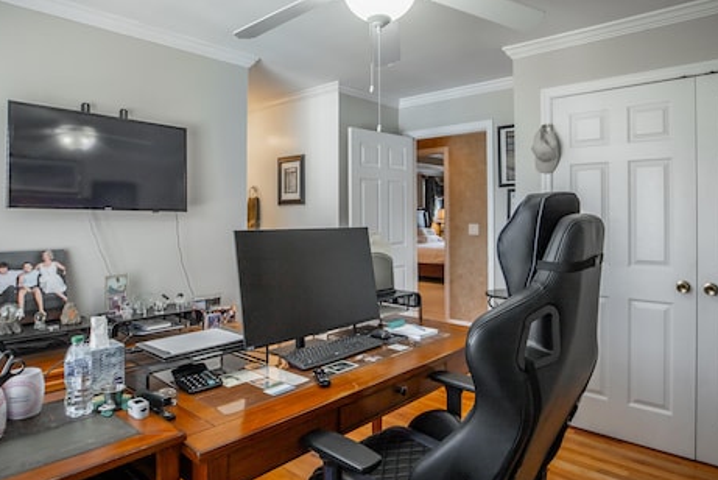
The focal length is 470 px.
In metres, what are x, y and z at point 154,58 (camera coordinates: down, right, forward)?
(-1.15, -1.29, 2.88)

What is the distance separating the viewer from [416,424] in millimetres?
1762

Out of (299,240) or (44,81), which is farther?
(44,81)

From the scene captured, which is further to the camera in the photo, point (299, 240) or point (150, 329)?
point (150, 329)

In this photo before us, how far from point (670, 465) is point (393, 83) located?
3220mm

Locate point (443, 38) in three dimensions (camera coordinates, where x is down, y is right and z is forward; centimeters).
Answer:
(-131, 55, 298)

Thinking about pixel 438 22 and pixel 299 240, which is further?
pixel 438 22

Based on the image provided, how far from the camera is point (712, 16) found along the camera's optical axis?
249cm

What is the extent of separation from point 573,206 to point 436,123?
10.9ft

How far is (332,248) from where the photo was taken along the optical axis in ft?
5.97

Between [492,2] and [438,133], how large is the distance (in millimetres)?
2703

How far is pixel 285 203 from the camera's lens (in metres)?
4.46

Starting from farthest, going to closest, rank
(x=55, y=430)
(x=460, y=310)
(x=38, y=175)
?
(x=460, y=310)
(x=38, y=175)
(x=55, y=430)

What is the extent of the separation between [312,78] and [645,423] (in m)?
3.33

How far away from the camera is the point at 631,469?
8.51 feet

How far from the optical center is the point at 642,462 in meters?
2.68

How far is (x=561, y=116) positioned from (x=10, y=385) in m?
3.06

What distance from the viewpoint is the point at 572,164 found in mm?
2978

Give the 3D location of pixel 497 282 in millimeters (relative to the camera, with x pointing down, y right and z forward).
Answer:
(347, 1161, 4009)

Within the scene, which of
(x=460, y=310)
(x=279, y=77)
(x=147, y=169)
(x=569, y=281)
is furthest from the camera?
(x=460, y=310)

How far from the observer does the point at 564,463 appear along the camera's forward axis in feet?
8.68

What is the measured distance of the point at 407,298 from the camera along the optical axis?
2.57m

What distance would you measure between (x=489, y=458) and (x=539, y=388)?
17cm
